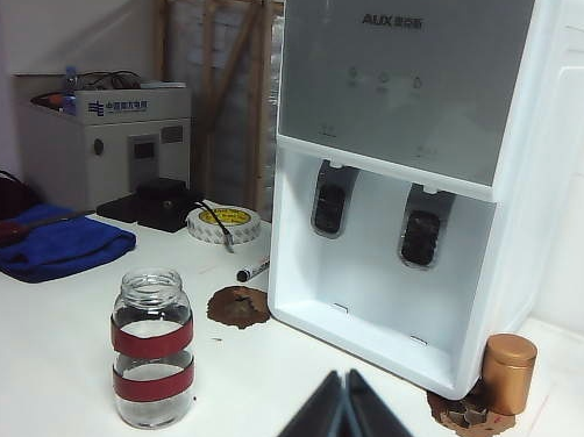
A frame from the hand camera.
Sweeping a vertical line from the image's left edge toward its right, would it reach the copper cylinder @ column 508, row 353 before the bottle @ column 152, row 313? no
To grab the copper cylinder @ column 508, row 353 from the side while staying clear of the bottle @ column 152, row 313, approach from its left or right side, camera's view? right
